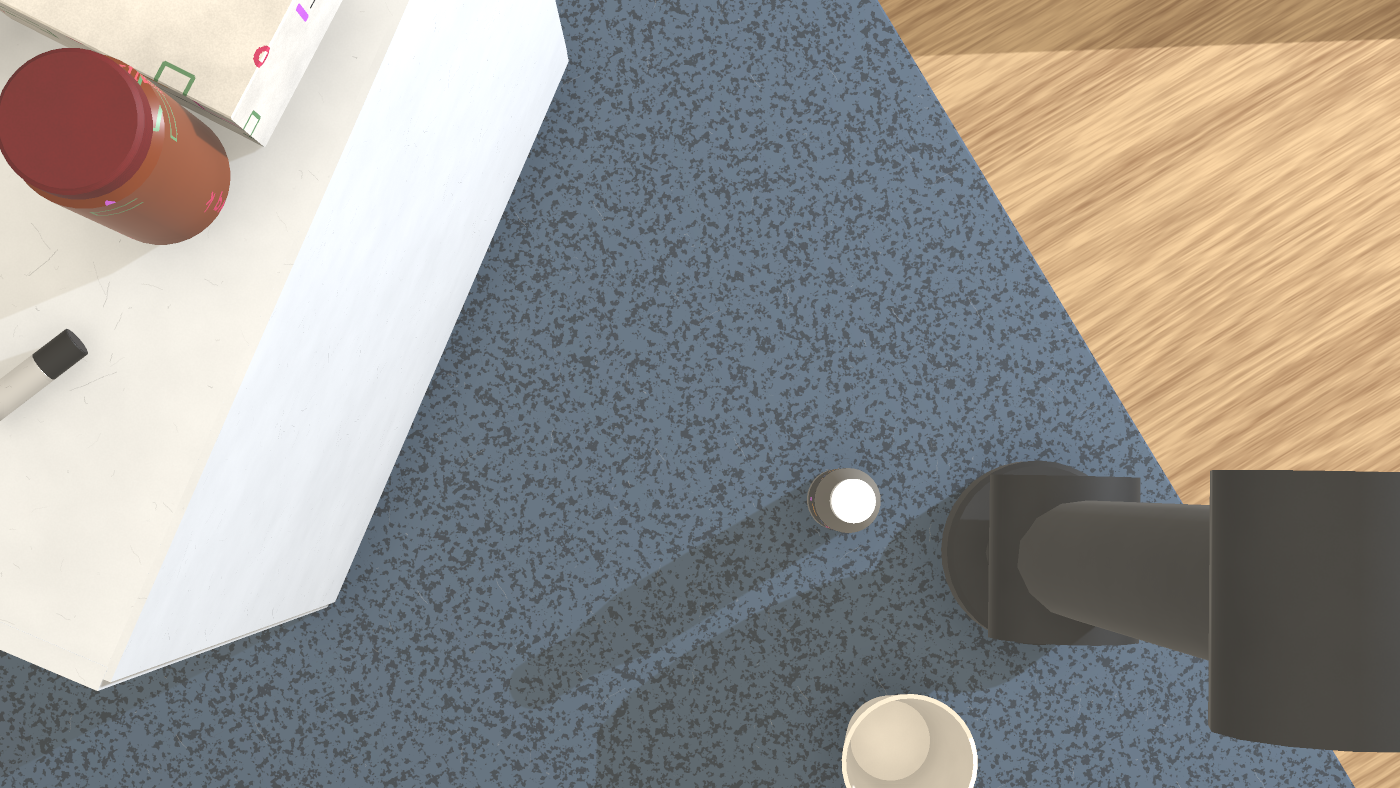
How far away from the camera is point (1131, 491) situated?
117.9 cm

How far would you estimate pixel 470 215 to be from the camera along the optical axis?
1.193 m

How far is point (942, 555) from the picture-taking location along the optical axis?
4.308ft

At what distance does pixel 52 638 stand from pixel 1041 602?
2.069 ft

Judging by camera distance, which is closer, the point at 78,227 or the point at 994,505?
the point at 78,227

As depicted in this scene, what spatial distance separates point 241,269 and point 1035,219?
1342mm

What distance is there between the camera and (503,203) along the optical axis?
1.311 metres

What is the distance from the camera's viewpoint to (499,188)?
1.265 meters

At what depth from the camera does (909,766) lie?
1310 mm

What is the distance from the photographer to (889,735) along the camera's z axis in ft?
4.299

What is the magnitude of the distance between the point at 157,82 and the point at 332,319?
20.3 centimetres

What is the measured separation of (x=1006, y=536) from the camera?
1.185 m

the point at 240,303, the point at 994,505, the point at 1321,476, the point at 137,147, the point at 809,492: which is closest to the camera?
the point at 137,147

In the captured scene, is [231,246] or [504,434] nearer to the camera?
[231,246]

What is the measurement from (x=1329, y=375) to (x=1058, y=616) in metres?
0.970

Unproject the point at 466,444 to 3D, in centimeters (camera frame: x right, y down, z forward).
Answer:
(-17.2, 3.7, 131.9)

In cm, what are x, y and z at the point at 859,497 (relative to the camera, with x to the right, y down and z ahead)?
(10.8, 7.0, 120.7)
